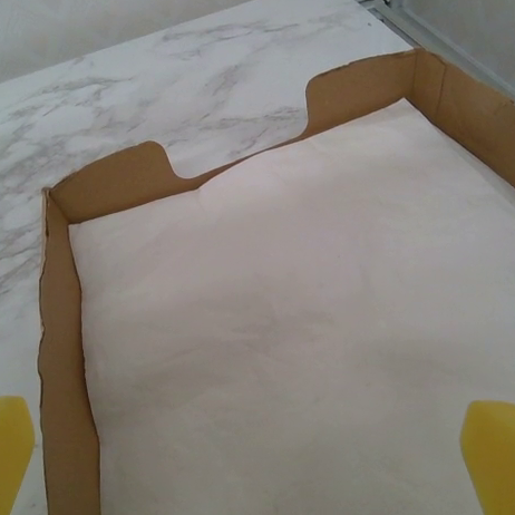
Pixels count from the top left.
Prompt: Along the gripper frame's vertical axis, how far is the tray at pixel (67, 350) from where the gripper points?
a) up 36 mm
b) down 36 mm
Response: b

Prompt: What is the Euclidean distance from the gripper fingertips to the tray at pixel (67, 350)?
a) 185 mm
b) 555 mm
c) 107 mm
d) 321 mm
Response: c

